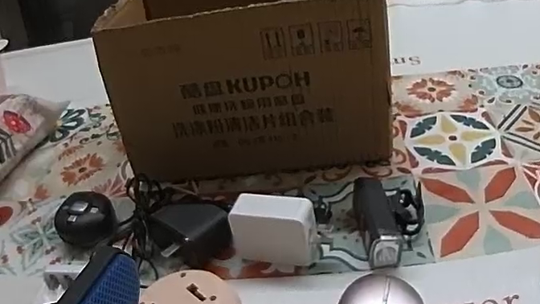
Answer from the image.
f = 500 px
**Question:** What does the white charger cube measure across in inches? Just the number.
**Answer:** 2.3

**Question:** From the camera's point of view, which is nearer: the white charger cube or the cardboard box at (241, 71)?
**Answer:** white charger cube

